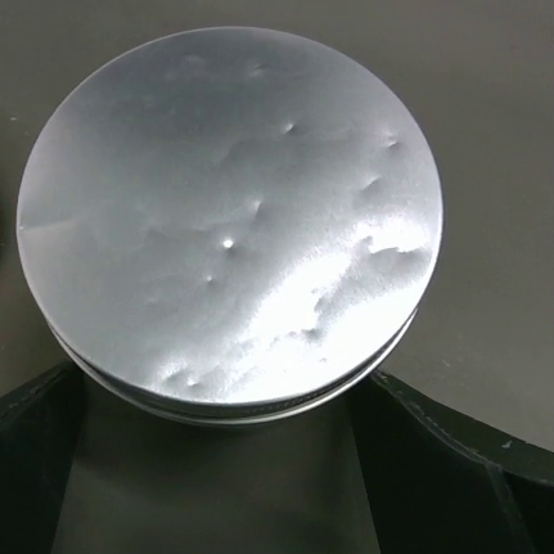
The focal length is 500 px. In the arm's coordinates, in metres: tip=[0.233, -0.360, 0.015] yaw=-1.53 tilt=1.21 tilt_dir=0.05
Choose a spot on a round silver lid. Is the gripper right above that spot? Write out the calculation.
Round silver lid: at (230, 208)
Where the gripper would land: (212, 374)
Error right in the picture ≈ 0.007 m
Error up in the picture ≈ 0.016 m
Picture right, in the arm's axes = (cos(yaw), sin(yaw)) = (cos(-1.53), sin(-1.53)) = (0.041, -0.999)
Picture up, in the arm's axes = (-sin(yaw), cos(yaw)) = (0.999, 0.041)
Move = error right × picture right + error up × picture up = 0.007 × (0.041, -0.999) + 0.016 × (0.999, 0.041) = (0.016, -0.006) m
Goal = tip + move = (0.233, -0.360) + (0.016, -0.006) = (0.249, -0.366) m
Length of the move = √(0.016² + (-0.006)²) = 0.017 m
Lined up (within 0.02 m)? 0.017 < 0.02, so yes
